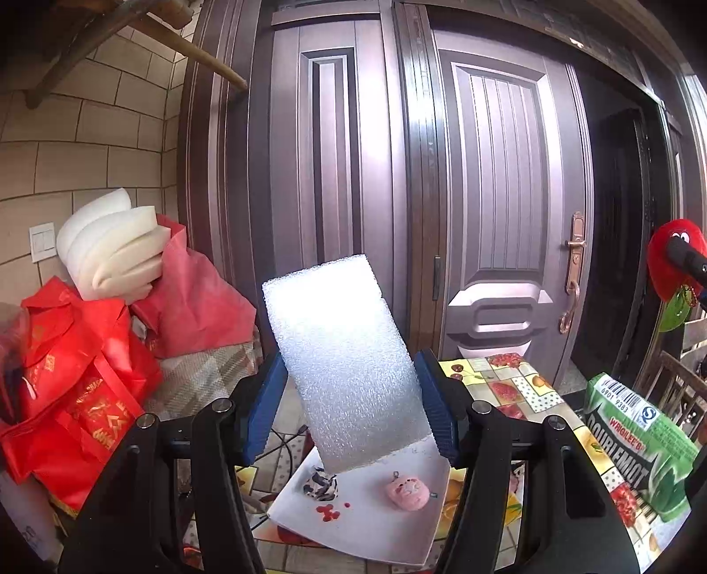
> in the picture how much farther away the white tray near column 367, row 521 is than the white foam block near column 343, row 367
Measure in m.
About 0.219 metres
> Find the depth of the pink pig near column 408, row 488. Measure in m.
About 0.354 metres
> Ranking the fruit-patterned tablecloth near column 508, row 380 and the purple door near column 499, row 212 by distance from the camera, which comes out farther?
The purple door
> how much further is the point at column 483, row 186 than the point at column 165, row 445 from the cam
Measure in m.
About 0.815 metres
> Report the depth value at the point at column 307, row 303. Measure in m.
About 0.115 metres
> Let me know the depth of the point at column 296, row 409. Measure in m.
About 0.608 metres
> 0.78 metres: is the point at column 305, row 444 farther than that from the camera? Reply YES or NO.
NO
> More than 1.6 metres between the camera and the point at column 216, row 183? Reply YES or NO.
NO
